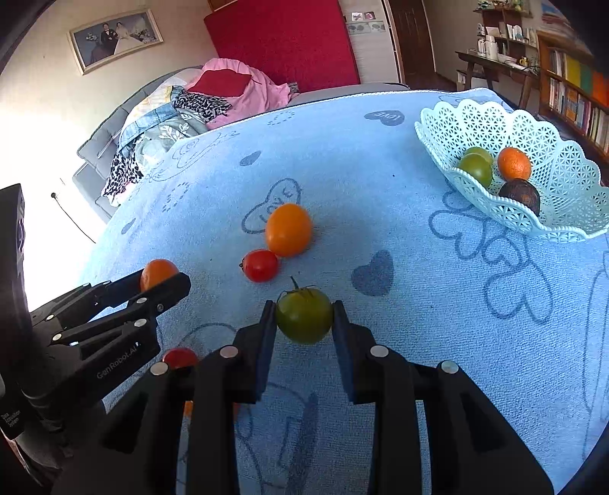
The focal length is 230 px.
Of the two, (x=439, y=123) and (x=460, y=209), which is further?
(x=439, y=123)

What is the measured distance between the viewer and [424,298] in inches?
5.37

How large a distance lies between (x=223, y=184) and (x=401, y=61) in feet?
11.26

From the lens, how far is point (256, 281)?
176 millimetres

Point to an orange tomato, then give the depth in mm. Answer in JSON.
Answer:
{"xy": [288, 229], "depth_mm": 174}

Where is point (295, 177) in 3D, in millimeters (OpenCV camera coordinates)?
(-7, -83, 259)

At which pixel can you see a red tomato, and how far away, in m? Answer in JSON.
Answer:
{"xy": [260, 265], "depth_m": 0.171}

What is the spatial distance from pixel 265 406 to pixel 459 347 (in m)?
0.13

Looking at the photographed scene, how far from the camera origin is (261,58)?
2.25m

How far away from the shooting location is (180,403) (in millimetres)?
59

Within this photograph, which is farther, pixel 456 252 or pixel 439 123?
pixel 439 123

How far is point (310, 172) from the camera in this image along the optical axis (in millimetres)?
257

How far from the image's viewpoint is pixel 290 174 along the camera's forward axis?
0.27 metres

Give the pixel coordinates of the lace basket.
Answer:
(563, 183)

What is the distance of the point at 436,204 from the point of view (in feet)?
0.58

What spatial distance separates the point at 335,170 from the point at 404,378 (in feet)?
0.74

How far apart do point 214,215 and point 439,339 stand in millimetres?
251

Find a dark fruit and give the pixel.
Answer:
[520, 194]

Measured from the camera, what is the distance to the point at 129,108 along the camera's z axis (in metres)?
1.22

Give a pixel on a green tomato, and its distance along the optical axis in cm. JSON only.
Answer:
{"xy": [305, 321], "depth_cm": 10.6}

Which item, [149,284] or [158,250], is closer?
[149,284]

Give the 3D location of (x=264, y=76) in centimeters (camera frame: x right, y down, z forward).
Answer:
(-34.7, -161.5, 172.6)
